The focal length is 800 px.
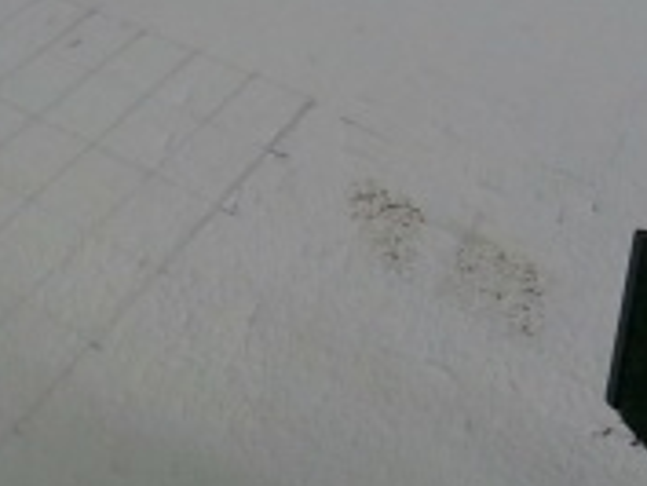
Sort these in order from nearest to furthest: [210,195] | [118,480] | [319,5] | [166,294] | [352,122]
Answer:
1. [118,480]
2. [166,294]
3. [210,195]
4. [352,122]
5. [319,5]

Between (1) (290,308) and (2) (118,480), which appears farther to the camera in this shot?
(1) (290,308)

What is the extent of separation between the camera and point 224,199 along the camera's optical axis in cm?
19.3

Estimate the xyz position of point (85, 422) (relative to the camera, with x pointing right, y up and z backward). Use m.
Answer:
(-0.046, -0.035, -0.150)

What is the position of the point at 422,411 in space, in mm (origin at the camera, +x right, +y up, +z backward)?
(19, -33, -161)

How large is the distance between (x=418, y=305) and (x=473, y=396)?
24 millimetres

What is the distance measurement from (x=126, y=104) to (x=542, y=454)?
135 mm

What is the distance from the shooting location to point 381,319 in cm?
17.4

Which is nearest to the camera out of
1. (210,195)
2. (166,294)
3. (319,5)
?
(166,294)

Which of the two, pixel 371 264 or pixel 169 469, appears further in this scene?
pixel 371 264

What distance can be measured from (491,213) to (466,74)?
0.054 metres

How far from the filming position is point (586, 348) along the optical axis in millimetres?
175

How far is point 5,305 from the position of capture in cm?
16.6

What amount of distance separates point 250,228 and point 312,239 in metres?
0.015

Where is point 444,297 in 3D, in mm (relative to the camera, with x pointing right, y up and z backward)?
(26, -12, -180)

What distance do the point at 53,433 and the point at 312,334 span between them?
57 millimetres

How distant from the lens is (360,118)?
0.711 ft

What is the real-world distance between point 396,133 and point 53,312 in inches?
3.98

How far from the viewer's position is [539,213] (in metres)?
0.200

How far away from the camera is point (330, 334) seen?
0.171 meters

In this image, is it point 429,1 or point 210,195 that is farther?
point 429,1

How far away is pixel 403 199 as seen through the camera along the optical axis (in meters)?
0.199

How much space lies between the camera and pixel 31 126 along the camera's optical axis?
204mm
